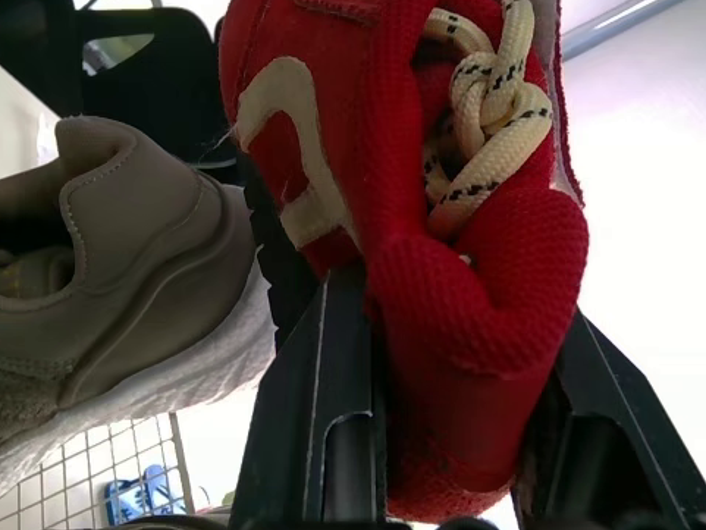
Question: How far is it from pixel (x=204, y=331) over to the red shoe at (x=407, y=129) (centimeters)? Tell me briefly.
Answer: The distance of pixel (x=204, y=331) from the red shoe at (x=407, y=129) is about 13.9 centimetres.

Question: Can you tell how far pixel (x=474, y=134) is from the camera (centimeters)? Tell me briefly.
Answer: The estimated depth of pixel (x=474, y=134) from the camera is 7.1 centimetres.

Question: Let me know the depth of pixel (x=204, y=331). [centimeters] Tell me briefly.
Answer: The z-distance from the camera to pixel (x=204, y=331) is 19.1 centimetres.

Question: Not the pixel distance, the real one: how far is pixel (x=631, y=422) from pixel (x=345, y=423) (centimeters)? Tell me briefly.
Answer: distance from pixel (x=631, y=422) to pixel (x=345, y=423) is roughly 3.1 centimetres

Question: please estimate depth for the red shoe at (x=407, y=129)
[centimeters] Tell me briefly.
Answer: The red shoe at (x=407, y=129) has a depth from the camera of 7.0 centimetres.

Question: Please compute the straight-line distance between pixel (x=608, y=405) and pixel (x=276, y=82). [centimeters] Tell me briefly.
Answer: A string stretched from pixel (x=608, y=405) to pixel (x=276, y=82) would measure 7.4 centimetres.

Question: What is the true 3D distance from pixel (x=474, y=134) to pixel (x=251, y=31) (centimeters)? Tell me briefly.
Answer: Pixel (x=474, y=134) and pixel (x=251, y=31) sit about 6.3 centimetres from each other.

